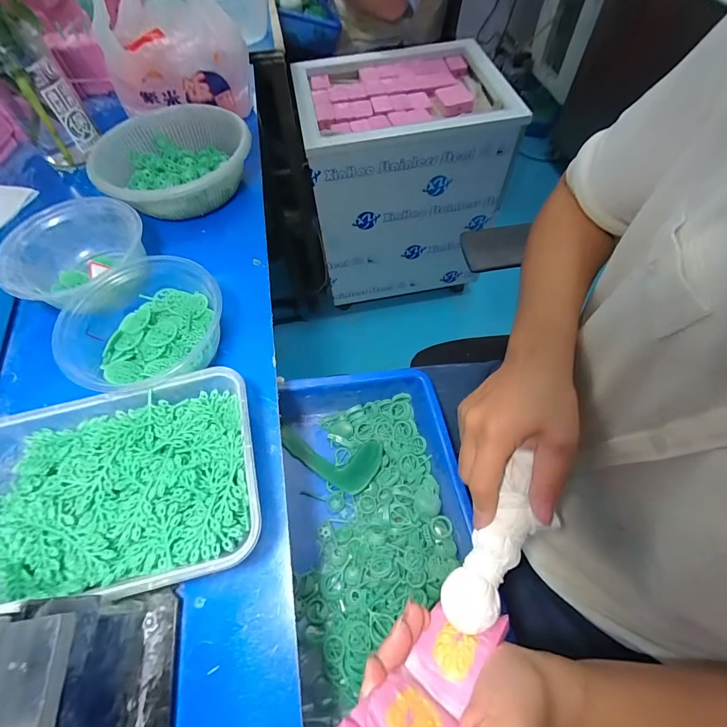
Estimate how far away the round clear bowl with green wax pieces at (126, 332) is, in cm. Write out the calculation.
Edge pixels: (53, 326), (220, 326)
Real size ≈ 15.6 cm
Size in pixels = 220 - 53 = 167 px
Focal length ≈ 370 px
Depth = focal length * real size / size in pixels = 370 * 15.6 / 167 = 34.6 cm
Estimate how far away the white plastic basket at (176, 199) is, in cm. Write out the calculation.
Edge pixels: (86, 160), (245, 160)
Real size ≈ 20.1 cm
Size in pixels = 245 - 86 = 159 px
Depth = focal length * real size / size in pixels = 370 * 20.1 / 159 = 46.8 cm
